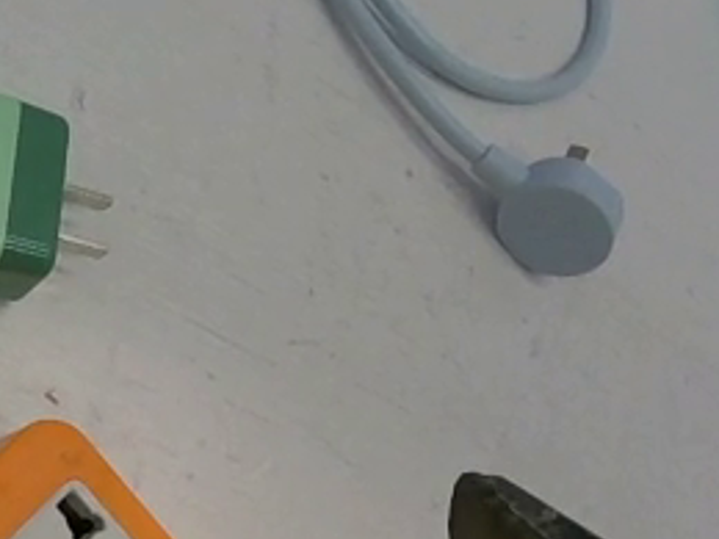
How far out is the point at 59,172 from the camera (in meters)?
0.241

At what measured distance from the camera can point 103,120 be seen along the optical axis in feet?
0.934

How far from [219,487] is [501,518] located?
15.3cm

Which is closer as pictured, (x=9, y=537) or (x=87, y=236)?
(x=9, y=537)

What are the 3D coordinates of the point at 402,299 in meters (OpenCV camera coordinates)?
(0.012, 0.010, 0.332)

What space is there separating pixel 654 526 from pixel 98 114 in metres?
0.226

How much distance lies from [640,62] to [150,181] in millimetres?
240

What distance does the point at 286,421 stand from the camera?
290 mm

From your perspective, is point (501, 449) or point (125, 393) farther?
point (501, 449)

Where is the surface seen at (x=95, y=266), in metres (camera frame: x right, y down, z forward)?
(-0.066, -0.001, 0.269)

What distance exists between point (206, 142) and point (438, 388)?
0.100 m

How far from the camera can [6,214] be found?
0.228m

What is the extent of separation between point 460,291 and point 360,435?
6.6 cm

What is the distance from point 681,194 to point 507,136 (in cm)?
9.3

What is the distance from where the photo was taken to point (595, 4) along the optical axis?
44.5 cm

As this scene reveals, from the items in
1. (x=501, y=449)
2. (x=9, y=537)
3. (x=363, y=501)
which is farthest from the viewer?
(x=501, y=449)

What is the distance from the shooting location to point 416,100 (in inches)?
13.89

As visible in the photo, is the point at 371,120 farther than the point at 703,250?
No

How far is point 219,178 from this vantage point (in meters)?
0.304

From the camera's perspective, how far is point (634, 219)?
0.419 metres

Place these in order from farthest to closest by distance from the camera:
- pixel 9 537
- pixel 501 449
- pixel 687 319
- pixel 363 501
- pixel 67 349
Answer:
pixel 687 319, pixel 501 449, pixel 363 501, pixel 67 349, pixel 9 537

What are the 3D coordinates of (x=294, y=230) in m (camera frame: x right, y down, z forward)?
(-0.019, -0.011, 0.315)

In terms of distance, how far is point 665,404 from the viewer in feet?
1.299
